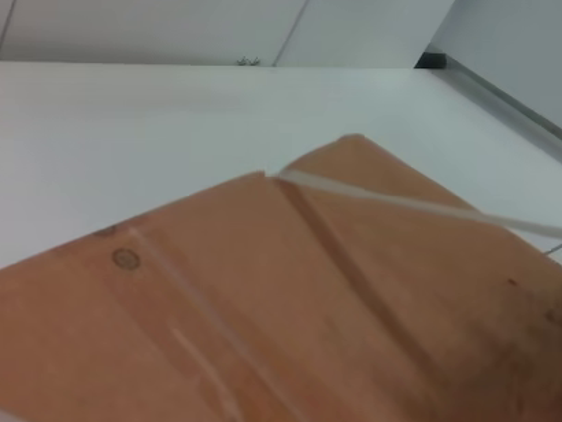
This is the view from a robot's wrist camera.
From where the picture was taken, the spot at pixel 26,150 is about 24.6 inches away.
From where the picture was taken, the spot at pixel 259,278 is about 22.1 inches away.
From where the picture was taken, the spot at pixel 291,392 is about 19.1 inches away.
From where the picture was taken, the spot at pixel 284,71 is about 40.2 inches away.
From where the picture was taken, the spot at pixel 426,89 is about 47.9 inches away.
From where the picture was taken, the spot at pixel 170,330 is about 19.1 inches away.
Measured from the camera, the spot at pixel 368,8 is 42.5 inches away.
